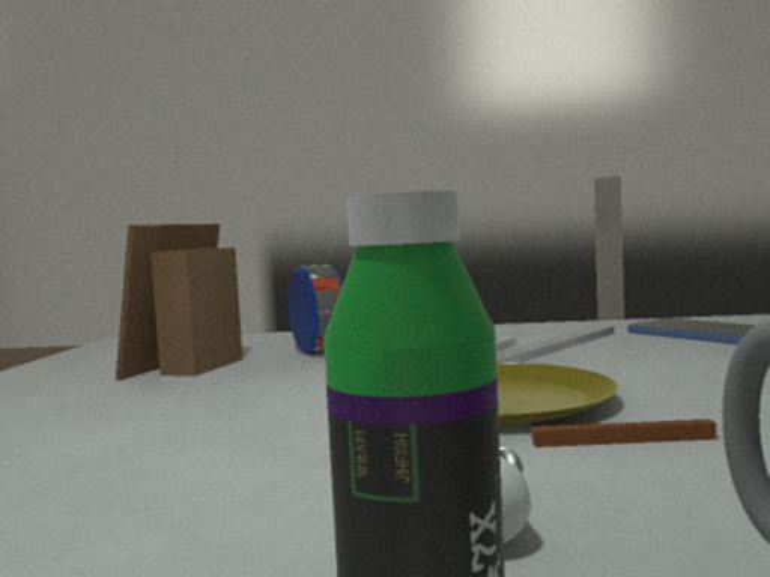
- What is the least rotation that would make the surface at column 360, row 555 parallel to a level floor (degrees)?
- 90 deg
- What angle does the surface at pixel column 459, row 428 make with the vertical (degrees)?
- 0 deg
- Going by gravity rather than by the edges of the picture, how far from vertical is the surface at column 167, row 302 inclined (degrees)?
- 0 deg
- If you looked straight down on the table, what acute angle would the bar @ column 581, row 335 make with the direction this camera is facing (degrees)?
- 43 deg
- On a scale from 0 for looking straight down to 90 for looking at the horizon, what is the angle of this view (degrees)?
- 85 deg
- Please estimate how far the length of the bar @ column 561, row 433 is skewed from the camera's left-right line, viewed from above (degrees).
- 1 deg
